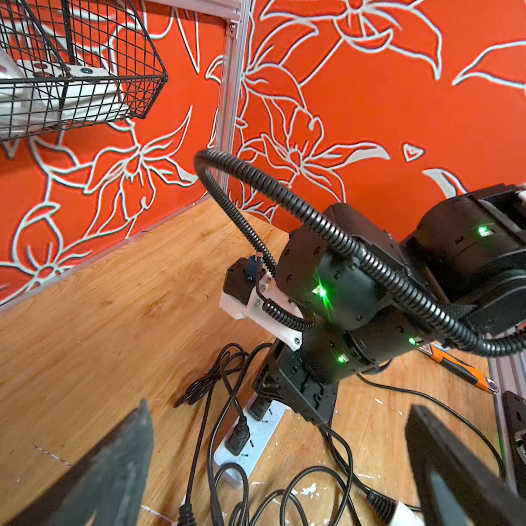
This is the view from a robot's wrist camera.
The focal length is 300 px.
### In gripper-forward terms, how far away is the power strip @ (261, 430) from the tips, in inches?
6.6 inches

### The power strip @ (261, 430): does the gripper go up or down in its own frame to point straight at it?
down

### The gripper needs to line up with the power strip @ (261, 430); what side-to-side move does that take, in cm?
1.9 centimetres to the left

